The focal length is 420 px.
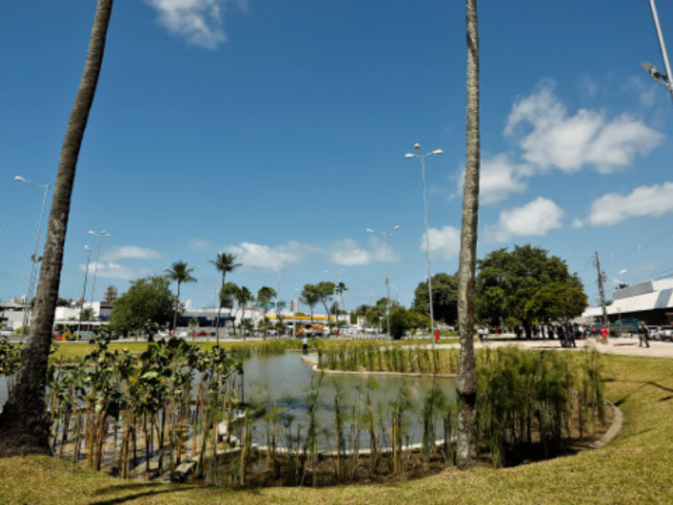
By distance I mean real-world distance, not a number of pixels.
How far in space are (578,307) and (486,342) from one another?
9.86 m

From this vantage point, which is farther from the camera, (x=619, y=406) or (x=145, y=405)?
(x=619, y=406)

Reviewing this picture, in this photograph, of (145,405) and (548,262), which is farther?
(548,262)

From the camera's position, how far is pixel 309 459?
927 centimetres

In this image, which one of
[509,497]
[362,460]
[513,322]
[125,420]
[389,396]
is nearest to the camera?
[509,497]

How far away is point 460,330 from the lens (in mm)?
8244

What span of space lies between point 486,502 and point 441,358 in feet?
65.6

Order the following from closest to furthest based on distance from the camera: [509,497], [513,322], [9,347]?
[509,497] < [9,347] < [513,322]

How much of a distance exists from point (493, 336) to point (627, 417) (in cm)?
7120

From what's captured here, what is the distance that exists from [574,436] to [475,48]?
10.1 m

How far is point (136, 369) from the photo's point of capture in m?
9.91

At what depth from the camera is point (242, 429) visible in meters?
11.4

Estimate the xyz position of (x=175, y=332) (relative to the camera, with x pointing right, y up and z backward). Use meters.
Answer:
(-23.71, -11.69, -60.35)

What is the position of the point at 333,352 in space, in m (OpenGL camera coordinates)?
(-0.25, -6.28, -26.59)

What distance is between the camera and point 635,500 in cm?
523

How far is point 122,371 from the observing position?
856 cm

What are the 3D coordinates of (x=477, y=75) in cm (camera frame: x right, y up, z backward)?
(303, 384, -941)

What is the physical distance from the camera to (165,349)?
10.3 metres

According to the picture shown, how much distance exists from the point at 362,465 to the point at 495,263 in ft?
177

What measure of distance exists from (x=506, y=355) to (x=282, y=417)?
8.37 metres

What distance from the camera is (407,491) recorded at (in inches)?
231

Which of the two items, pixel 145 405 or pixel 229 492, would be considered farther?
pixel 145 405

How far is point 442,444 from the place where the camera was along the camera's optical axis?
9731mm
